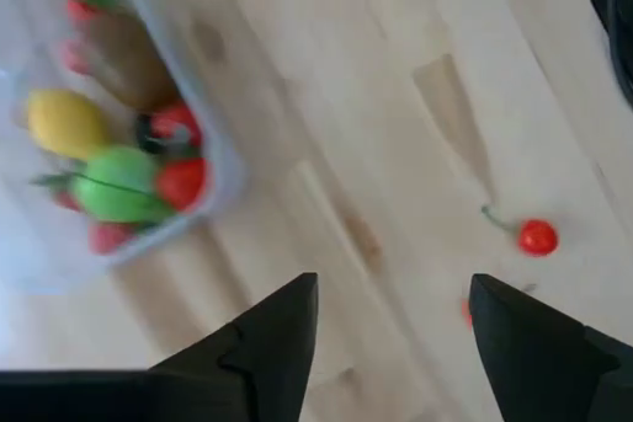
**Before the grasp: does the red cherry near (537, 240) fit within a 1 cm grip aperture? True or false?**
false

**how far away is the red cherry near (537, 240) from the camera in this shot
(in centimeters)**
The camera is 27.0 cm from the red cherry near (537, 240).

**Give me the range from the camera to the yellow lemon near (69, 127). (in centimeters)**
Somewhere near 25.5 cm.

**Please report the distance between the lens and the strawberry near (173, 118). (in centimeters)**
Somewhere near 25.3 cm.

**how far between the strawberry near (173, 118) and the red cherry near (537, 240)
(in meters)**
I'd say 0.253 m.

